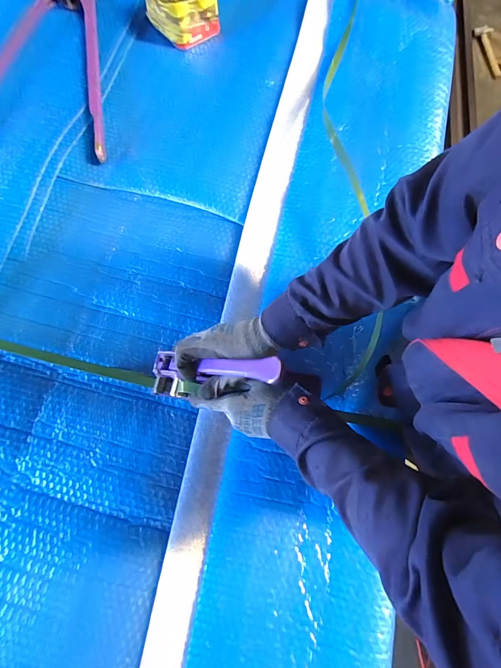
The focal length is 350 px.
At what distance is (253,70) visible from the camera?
68.8cm

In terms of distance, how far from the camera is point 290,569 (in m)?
0.482

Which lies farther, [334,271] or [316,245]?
[316,245]

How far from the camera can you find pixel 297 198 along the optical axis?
60.1 cm

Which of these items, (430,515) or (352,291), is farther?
(352,291)

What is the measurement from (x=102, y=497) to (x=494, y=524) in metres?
0.477

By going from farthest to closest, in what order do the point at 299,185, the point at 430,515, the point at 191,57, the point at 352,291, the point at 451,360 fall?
1. the point at 191,57
2. the point at 299,185
3. the point at 352,291
4. the point at 430,515
5. the point at 451,360

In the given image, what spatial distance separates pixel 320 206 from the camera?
0.595m

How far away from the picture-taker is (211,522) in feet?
1.665

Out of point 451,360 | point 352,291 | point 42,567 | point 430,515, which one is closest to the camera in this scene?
point 451,360

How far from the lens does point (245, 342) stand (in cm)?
43.8

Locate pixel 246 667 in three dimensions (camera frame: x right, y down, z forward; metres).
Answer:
(-0.002, 0.418, 0.457)

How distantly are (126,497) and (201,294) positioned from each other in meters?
0.319

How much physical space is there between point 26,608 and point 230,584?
0.856 feet

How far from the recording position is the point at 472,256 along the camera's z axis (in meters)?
0.256

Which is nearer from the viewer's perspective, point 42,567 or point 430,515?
point 430,515

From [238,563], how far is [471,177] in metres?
0.531

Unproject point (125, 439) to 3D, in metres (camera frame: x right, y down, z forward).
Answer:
(-0.182, 0.154, 0.537)

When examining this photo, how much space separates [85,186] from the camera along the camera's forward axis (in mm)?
657

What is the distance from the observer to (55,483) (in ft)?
1.735

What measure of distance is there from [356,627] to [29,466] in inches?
19.71

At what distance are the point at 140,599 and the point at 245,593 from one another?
13.6 centimetres

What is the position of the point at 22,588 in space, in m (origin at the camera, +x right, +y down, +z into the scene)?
(-0.293, 0.330, 0.492)
